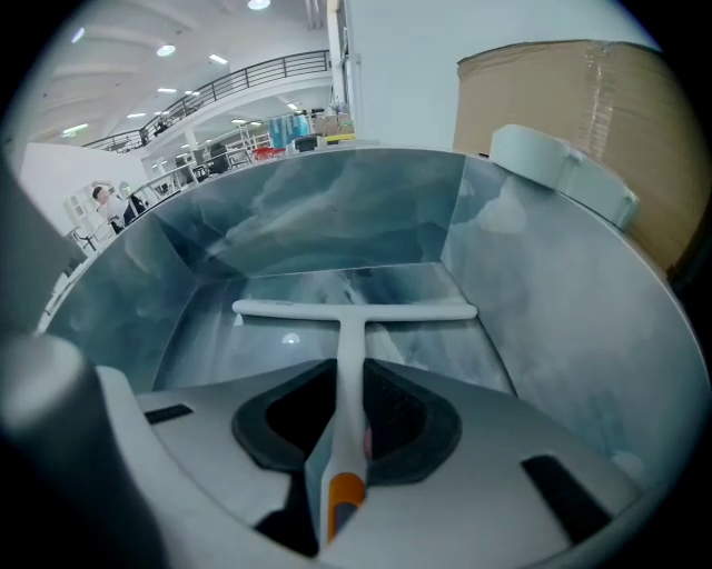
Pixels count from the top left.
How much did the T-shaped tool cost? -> The photo doesn't show what it cost, so I can't tell.
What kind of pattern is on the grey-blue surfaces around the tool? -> They have a cloudy, marble-like pattern with pale streaks.
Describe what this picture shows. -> A fisheye view shows a robot gripper at a white T-shaped squeegee with an orange section on its handle, in front of grey-blue marbled panels, with a cardboard box on the right and a large bright room with a railed upper level behind.
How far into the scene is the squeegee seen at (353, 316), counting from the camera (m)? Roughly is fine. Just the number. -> 0.14
